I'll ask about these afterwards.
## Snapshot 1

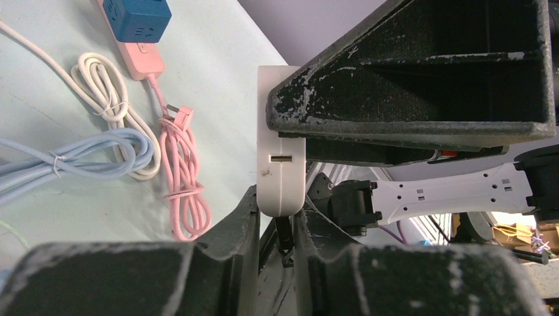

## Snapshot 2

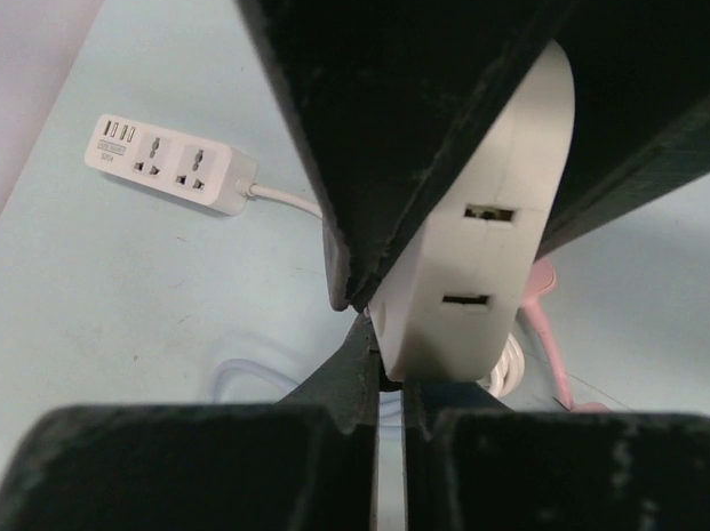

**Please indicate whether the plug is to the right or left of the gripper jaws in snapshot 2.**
right

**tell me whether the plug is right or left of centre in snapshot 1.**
left

